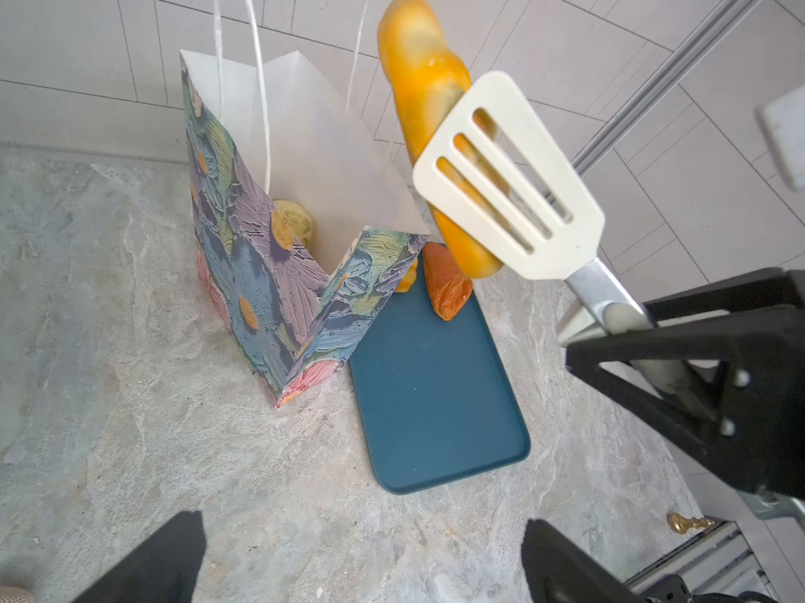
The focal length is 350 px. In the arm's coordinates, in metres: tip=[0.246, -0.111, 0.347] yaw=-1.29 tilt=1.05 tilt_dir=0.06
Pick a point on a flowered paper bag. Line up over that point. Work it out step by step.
Flowered paper bag: at (261, 279)
Spot straight below the gripper: (249, 549)
Gap right in the image ≈ -0.035 m, ignoring height (the point only appears right of the landing spot because of the viewpoint)
Gap up in the image ≈ 0.185 m
Image right, in the arm's axes = (cos(yaw), sin(yaw)) = (cos(-1.29), sin(-1.29)) = (0.277, -0.961)
Image up, in the arm's axes = (-sin(yaw), cos(yaw)) = (0.961, 0.277)
Move = gap right × image right + gap up × image up = -0.035 × (0.277, -0.961) + 0.185 × (0.961, 0.277) = (0.168, 0.085) m
Target = tip + move = (0.246, -0.111) + (0.168, 0.085) = (0.414, -0.026) m
Distance to move = √(0.168² + 0.085²) = 0.188 m
Lined up before moving (within 0.02 m)? 0.188 ≥ 0.02, so no
